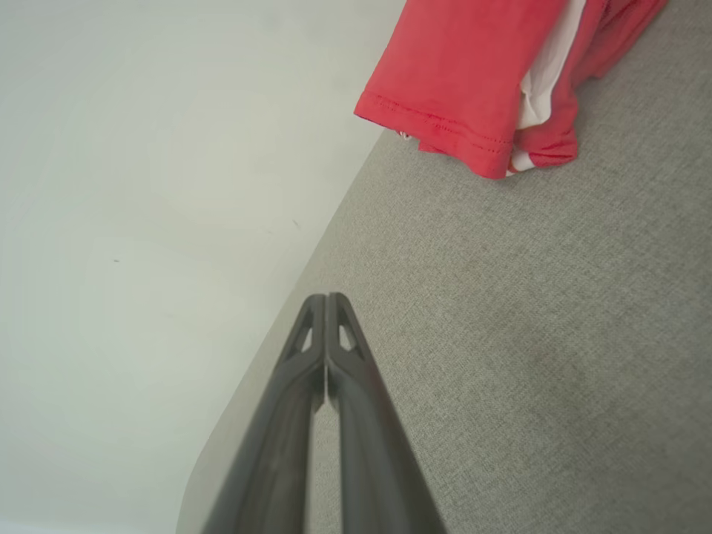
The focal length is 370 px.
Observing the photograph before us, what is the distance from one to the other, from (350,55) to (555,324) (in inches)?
18.19

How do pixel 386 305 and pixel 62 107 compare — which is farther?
pixel 62 107

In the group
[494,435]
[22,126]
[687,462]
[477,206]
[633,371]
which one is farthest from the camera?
[22,126]

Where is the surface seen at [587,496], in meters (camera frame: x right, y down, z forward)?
(0.085, 0.084, 0.128)

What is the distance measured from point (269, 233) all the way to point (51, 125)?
315 millimetres

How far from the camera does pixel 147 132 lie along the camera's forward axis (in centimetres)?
49.3

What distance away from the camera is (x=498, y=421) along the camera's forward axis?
0.167 metres

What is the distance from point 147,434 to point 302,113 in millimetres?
693

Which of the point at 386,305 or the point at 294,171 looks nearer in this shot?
the point at 386,305

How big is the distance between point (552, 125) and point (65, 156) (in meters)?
0.578

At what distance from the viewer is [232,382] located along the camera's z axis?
0.694m

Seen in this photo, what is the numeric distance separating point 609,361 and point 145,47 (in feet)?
1.859

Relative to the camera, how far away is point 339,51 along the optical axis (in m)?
0.496

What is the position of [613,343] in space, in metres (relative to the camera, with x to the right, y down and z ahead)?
(0.100, 0.030, 0.142)

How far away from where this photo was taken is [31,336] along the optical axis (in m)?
0.578

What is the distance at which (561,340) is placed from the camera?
159mm

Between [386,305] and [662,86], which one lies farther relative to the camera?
[386,305]

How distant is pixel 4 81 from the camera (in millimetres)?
429

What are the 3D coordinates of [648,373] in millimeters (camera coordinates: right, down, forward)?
(104, 38, 129)

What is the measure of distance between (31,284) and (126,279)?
0.144 m

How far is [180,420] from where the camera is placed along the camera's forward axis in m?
0.712

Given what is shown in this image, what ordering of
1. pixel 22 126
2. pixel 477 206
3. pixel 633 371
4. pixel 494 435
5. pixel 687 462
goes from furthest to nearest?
pixel 22 126, pixel 477 206, pixel 494 435, pixel 633 371, pixel 687 462

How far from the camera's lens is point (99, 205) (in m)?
0.519
